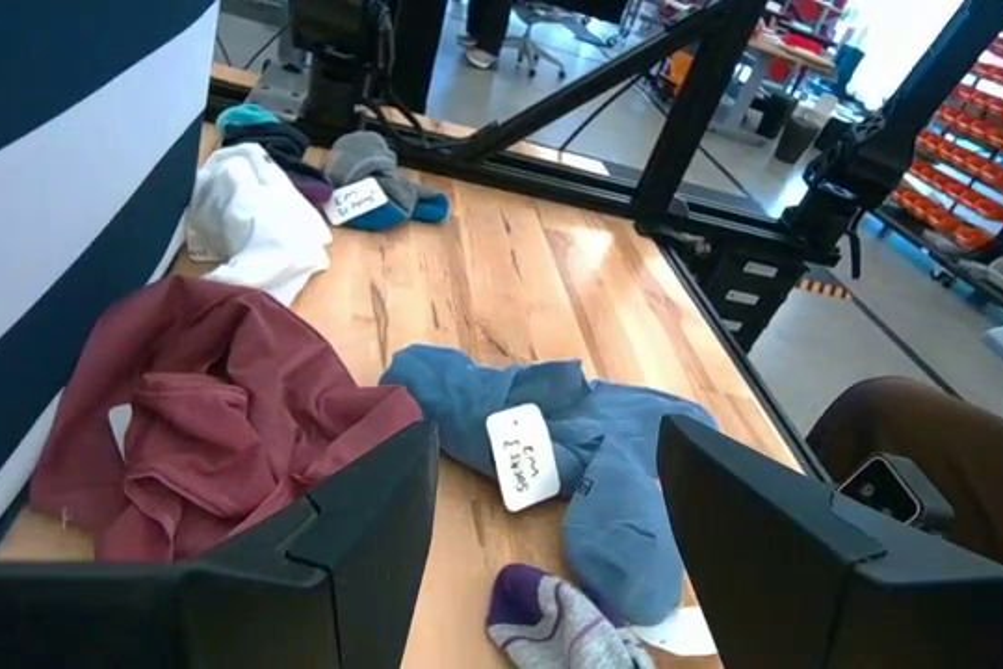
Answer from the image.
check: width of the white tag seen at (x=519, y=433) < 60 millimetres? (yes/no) Yes
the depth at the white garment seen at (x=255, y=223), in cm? Approximately 38.6 centimetres.
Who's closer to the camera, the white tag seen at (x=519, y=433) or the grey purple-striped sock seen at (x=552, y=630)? The grey purple-striped sock is the nearer one.
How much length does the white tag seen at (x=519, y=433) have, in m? Roughly 0.051 metres at its longest.
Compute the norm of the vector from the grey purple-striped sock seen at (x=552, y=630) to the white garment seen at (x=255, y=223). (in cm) Straight line: 30.0 centimetres.
